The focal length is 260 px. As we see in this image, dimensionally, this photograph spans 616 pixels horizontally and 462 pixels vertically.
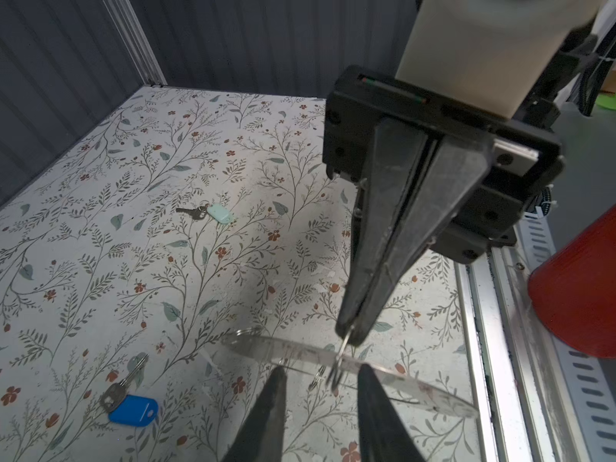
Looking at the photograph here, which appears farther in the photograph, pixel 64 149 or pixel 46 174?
pixel 64 149

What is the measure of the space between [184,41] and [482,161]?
0.783m

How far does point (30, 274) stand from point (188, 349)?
0.263 metres

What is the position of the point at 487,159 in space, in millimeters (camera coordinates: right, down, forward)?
(67, -25, 94)

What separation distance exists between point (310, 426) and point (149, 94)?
2.438 ft

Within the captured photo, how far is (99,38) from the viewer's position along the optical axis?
59.8 centimetres

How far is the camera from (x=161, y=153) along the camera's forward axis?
20.07 inches

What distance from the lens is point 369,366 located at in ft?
0.295

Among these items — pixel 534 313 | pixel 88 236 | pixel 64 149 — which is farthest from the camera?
pixel 64 149

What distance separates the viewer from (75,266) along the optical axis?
0.372 metres

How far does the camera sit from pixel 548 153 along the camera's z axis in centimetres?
10.1

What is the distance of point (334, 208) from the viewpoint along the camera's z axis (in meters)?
0.402

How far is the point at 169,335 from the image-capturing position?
308mm

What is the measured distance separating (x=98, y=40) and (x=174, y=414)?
73.2cm

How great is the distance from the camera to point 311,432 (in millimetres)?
244

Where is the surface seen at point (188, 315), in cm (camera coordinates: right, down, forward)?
(-14.3, 9.5, 32.0)

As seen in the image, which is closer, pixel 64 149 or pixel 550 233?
pixel 550 233
